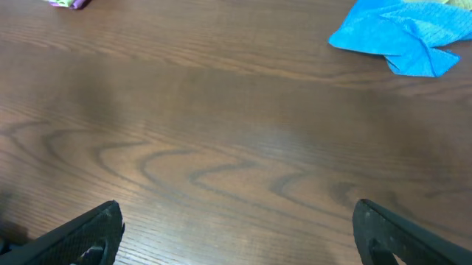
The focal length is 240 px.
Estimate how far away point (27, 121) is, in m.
0.480
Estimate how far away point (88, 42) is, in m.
0.558
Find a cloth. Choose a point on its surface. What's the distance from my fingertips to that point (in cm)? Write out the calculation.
Where the fingertips would meet: pixel (233, 219), depth ≈ 9.5 cm
Cloth: pixel (395, 29), depth ≈ 43.1 cm
Ahead = object depth - fingertip depth = 43.1 - 9.5 = 33.6 cm
Right of the fingertips ≈ 29.5 cm
Down from the fingertips ≈ -22.2 cm
Straight-line distance = √(ahead² + right² + down²) = √(33.6² + 29.5² + (-22.2)²) = 49.9 cm
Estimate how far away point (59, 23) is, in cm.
59.5
